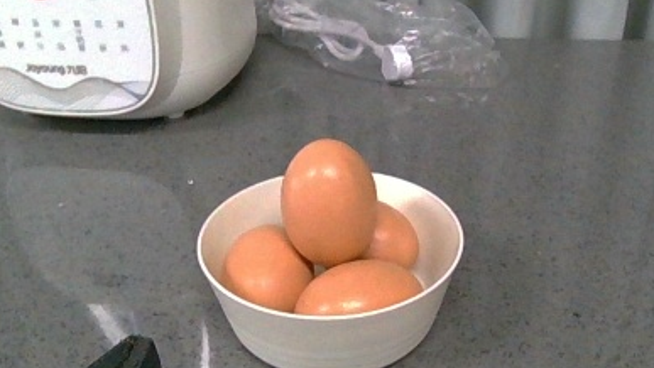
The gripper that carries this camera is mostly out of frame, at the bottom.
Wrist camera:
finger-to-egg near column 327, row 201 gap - 19 centimeters
